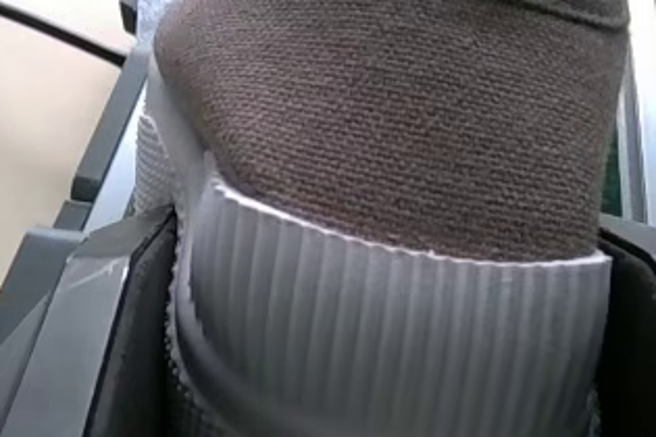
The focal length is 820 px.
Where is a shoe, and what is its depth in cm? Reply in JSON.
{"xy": [388, 63], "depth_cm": 7.6}
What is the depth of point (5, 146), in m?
0.206
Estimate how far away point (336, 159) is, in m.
0.075
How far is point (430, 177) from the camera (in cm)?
7.4
